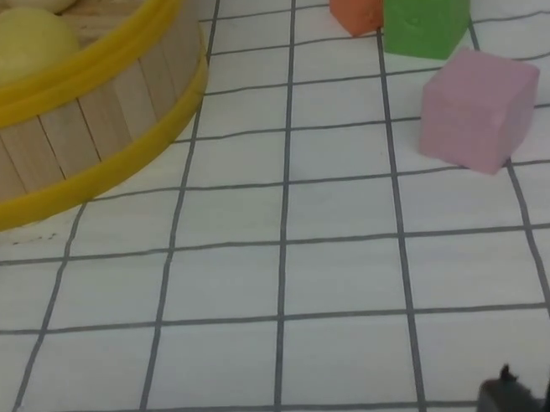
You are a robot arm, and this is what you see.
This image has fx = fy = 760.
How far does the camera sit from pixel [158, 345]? 28.4 centimetres
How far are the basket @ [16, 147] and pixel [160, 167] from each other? 7.3 centimetres
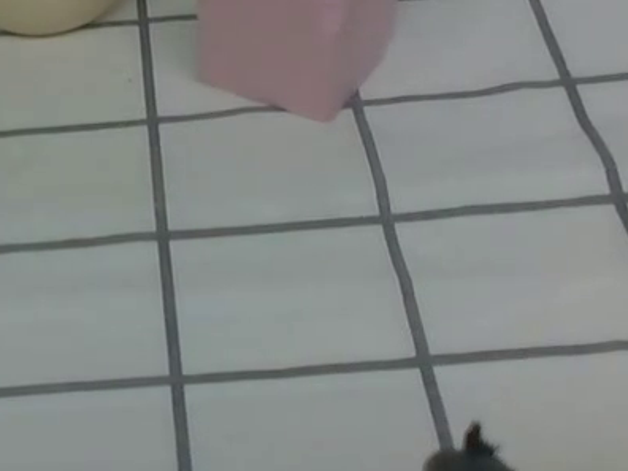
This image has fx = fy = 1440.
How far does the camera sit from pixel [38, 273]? 30.1 centimetres
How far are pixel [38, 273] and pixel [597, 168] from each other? 12.3 centimetres
